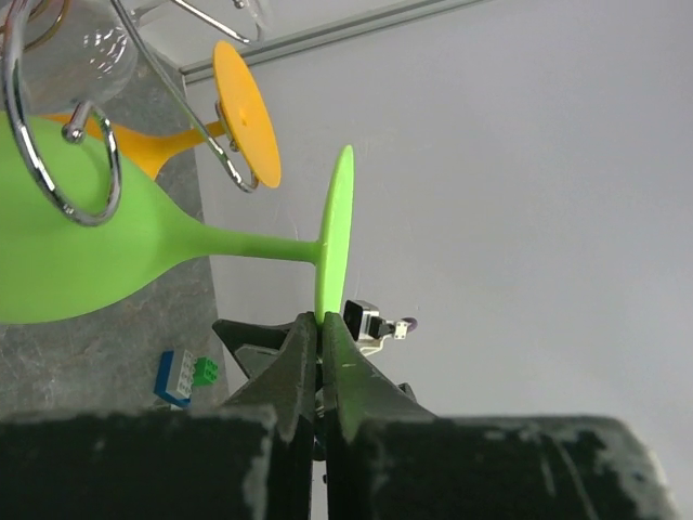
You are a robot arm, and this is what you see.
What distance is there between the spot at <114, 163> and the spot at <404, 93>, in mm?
788
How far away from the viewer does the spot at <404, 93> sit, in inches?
33.7
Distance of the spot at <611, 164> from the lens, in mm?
779
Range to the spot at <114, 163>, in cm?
13.7
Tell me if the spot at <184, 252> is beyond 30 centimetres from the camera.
No.
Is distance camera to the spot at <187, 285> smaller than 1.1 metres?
Yes.
